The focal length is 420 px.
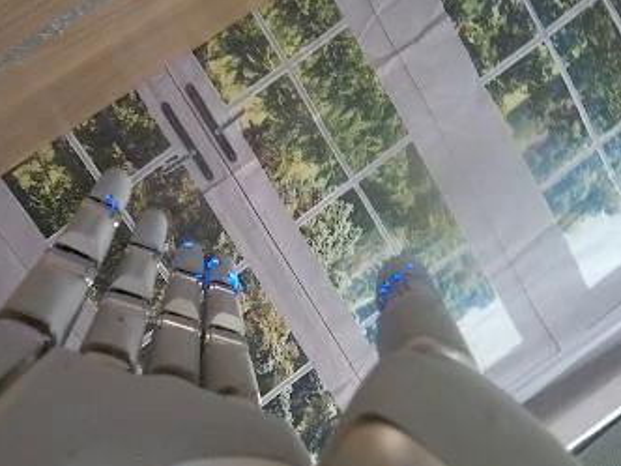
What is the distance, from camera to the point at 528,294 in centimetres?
76.3

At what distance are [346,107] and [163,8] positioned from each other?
1.028 feet

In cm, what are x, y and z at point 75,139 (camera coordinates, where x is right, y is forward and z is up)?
(-33.5, 56.1, 12.4)

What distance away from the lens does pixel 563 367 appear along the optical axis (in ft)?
2.568

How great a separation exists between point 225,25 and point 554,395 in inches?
30.34

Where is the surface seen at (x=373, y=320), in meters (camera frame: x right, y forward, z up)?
(0.096, 0.696, -0.134)

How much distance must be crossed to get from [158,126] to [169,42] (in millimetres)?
113

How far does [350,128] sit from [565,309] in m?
0.463

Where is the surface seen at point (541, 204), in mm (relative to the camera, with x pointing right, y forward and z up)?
(365, 764, 37)

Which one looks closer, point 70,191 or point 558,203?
point 70,191

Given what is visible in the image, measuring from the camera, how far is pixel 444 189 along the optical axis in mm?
722

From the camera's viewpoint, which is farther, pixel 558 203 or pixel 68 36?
pixel 558 203

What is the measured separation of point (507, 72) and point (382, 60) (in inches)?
8.16

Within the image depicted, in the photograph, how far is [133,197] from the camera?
1.920 feet

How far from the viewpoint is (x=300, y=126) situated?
0.658 metres

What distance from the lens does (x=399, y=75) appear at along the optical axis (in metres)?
0.700

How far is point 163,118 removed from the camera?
1.961 ft

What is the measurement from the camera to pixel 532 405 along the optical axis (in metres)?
0.770

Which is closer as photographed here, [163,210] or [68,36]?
[68,36]

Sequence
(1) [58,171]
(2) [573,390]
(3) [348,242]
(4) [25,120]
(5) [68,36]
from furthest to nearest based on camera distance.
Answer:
(2) [573,390] → (3) [348,242] → (1) [58,171] → (4) [25,120] → (5) [68,36]

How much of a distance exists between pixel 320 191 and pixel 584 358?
20.86 inches

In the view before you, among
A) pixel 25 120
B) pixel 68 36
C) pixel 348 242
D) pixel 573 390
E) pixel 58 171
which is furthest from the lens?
pixel 573 390

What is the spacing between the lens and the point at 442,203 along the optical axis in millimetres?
722
